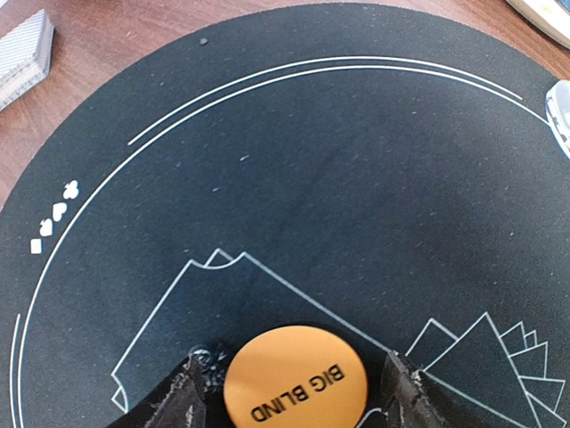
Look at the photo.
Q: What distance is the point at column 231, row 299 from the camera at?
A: Along the camera's viewing axis, the point at column 231, row 299 is 10.1 cm out.
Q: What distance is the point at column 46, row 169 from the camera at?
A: Along the camera's viewing axis, the point at column 46, row 169 is 11.6 cm out.
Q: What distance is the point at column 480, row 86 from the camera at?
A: Along the camera's viewing axis, the point at column 480, row 86 is 12.6 cm out.
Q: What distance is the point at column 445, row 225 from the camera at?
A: Along the camera's viewing axis, the point at column 445, row 225 is 10.7 cm out.
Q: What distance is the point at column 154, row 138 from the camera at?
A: Along the camera's viewing axis, the point at column 154, row 138 is 11.8 cm out.
